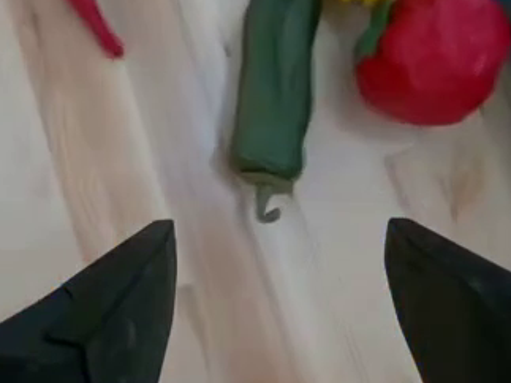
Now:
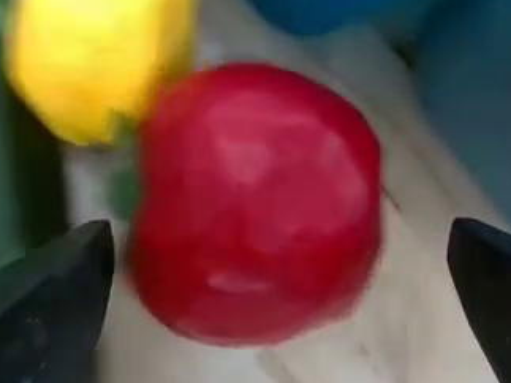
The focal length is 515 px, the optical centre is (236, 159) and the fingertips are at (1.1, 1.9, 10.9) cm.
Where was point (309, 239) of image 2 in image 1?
[463, 74]
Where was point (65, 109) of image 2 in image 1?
out of view
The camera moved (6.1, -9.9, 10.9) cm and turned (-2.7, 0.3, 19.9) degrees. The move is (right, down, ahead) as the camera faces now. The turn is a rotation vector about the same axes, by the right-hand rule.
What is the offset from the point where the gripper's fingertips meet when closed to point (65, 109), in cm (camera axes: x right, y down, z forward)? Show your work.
In image 1: out of view, so can't triangulate
Estimated depth: about 12.3 cm
Right of the camera = (x - centre x) * depth / focal length = (65 - 236) * 12.3 / 515 = -4.1 cm
Down from the camera = (y - centre y) * depth / focal length = (109 - 159) * 12.3 / 515 = -1.2 cm
Offset = (right, down, depth) - fingertips = (-4.1, -1.2, 12.3) - (1.1, 1.9, 10.9) = (-5.2, -3.1, 1.4) cm
Would closing now pinch that exact spot? no
